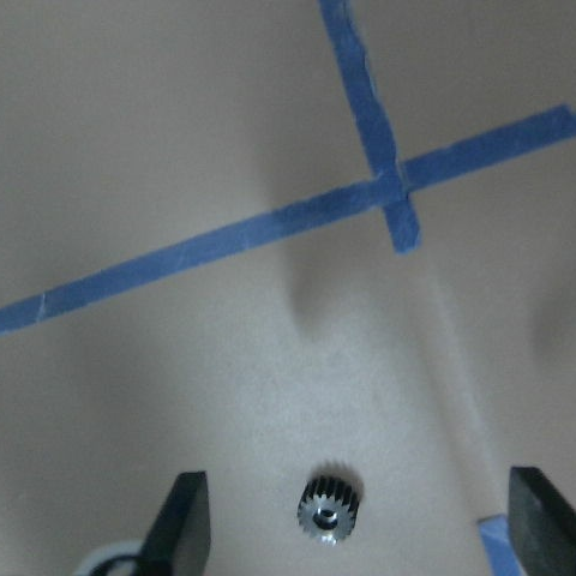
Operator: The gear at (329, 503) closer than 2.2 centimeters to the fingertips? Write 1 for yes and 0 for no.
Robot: 0
